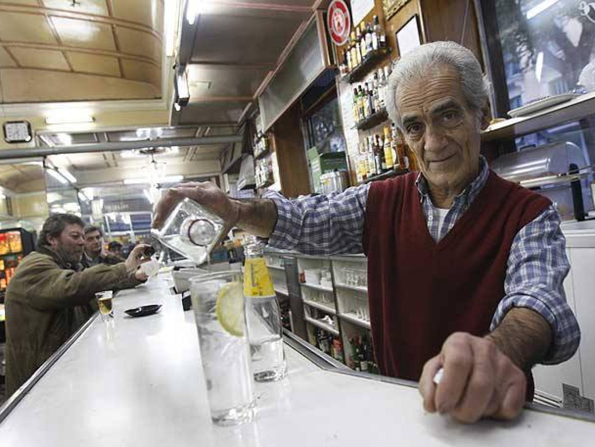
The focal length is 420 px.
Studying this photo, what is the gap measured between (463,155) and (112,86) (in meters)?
6.38

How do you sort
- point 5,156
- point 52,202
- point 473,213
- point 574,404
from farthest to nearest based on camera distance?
point 52,202
point 5,156
point 574,404
point 473,213

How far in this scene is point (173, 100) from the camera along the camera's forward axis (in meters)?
4.83

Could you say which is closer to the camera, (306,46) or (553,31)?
(553,31)

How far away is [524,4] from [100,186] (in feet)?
32.3

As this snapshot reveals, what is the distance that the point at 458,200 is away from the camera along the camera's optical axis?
1153 millimetres

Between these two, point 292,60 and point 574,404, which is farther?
point 292,60

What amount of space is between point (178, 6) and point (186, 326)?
2.37 meters

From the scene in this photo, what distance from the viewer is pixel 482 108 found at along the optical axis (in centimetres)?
120

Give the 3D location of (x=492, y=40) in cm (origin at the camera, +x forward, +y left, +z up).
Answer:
(249, -117, 109)

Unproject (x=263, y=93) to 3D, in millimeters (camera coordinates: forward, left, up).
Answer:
(5016, 414, 1571)

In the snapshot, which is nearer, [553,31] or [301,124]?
[553,31]

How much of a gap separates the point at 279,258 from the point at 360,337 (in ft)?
6.24

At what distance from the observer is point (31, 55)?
17.2 feet

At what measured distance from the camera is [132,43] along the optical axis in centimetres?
512

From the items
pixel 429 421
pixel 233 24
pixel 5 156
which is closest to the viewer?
pixel 429 421

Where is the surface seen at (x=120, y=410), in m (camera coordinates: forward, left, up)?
(0.81, 0.35, -0.37)

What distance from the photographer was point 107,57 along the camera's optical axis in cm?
540

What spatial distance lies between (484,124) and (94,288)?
228 cm

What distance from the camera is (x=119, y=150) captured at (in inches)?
266

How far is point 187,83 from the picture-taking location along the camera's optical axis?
13.4 ft

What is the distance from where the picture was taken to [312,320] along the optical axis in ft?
13.8

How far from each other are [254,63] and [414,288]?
341cm
